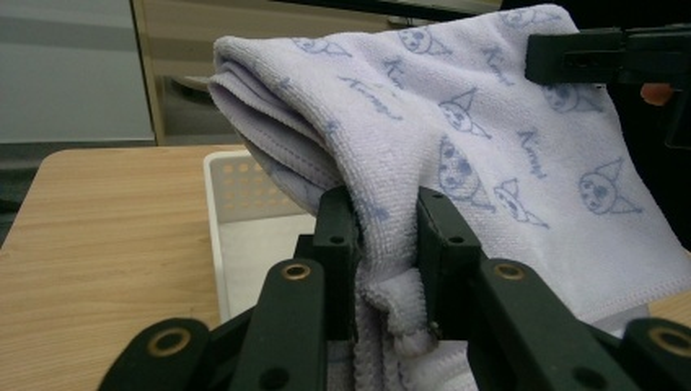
How far off is the surface at (647, 217) from whoever took this picture? No need to be exact.

175 millimeters

How far away from the viewer does the surface at (196, 88) sit? No need to be exact.

1749 millimeters

Can you estimate how far the surface at (196, 88) is from the surface at (548, 96)? No need to be exact.

1843 millimeters

From where the camera sits, does the surface at (548, 96) lie nearer than the surface at (90, 147)?

Yes

What is the distance between the camera and the surface at (274, 23)? No need to be exact.

1297 millimeters

Judge whether the surface at (419, 359) lies more than 200 millimeters away from the camera.

No

How far off is the surface at (647, 217) from the surface at (419, 359)? No need to be exact.

159 millimeters

the depth at the surface at (17, 87)? No need to be exact.

1073 millimeters

